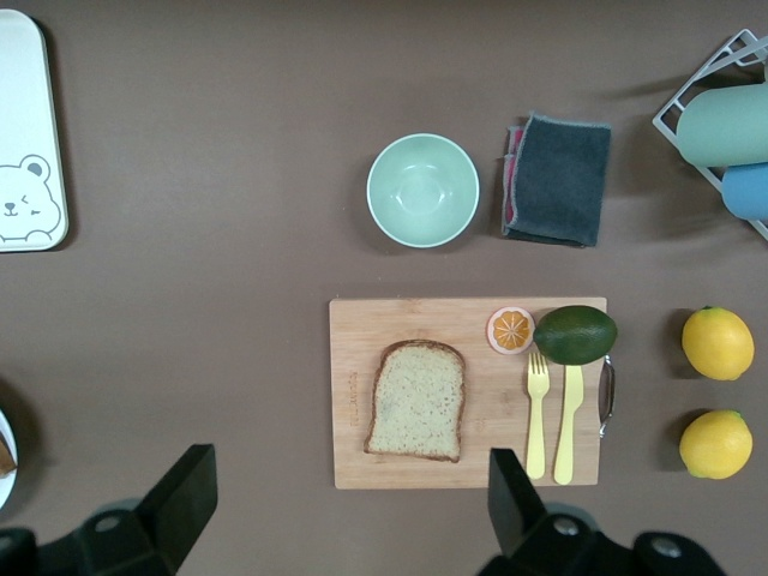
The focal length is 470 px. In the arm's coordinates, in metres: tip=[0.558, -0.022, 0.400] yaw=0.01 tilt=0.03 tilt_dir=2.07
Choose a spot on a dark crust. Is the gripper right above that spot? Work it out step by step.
Dark crust: pixel (396, 347)
Going straight down, the gripper lands at: (379, 311)
Error right in the picture: about 0.020 m
Error up in the picture: about -0.042 m
Picture right, in the arm's axes = (cos(yaw), sin(yaw)) = (cos(0.01), sin(0.01)) = (1.000, 0.010)
Picture up, in the arm's axes = (-sin(yaw), cos(yaw)) = (-0.010, 1.000)
Move = error right * picture right + error up * picture up = 0.020 * (1.000, 0.010) + (-0.042) * (-0.010, 1.000) = (0.020, -0.042) m
Goal = tip + move = (0.558, -0.022) + (0.020, -0.042) = (0.578, -0.064) m
Distance to move = sqrt(0.020^2 + (-0.042)^2) = 0.047 m
Lined up (within 0.02 m)? 0.047 >= 0.02, so no
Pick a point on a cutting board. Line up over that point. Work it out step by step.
Cutting board: pixel (364, 324)
Going straight down, the gripper lands at: (379, 311)
Error right in the picture: about -0.018 m
Error up in the picture: about -0.016 m
Picture right, in the arm's axes = (cos(yaw), sin(yaw)) = (cos(0.01), sin(0.01)) = (1.000, 0.010)
Picture up, in the arm's axes = (-sin(yaw), cos(yaw)) = (-0.010, 1.000)
Move = error right * picture right + error up * picture up = -0.018 * (1.000, 0.010) + (-0.016) * (-0.010, 1.000) = (-0.018, -0.016) m
Goal = tip + move = (0.558, -0.022) + (-0.018, -0.016) = (0.540, -0.038) m
Distance to move = sqrt((-0.018)^2 + (-0.016)^2) = 0.024 m
Lined up before moving (within 0.02 m)? 0.024 >= 0.02, so no
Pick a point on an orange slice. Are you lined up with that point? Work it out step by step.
Orange slice: pixel (510, 324)
Going straight down, the gripper lands at: (379, 311)
Error right in the picture: about 0.154 m
Error up in the picture: about -0.018 m
Picture right, in the arm's axes = (cos(yaw), sin(yaw)) = (cos(0.01), sin(0.01)) = (1.000, 0.010)
Picture up, in the arm's axes = (-sin(yaw), cos(yaw)) = (-0.010, 1.000)
Move = error right * picture right + error up * picture up = 0.154 * (1.000, 0.010) + (-0.018) * (-0.010, 1.000) = (0.154, -0.016) m
Goal = tip + move = (0.558, -0.022) + (0.154, -0.016) = (0.712, -0.038) m
Distance to move = sqrt(0.154^2 + (-0.016)^2) = 0.155 m
Lined up (within 0.02 m)? 0.155 >= 0.02, so no
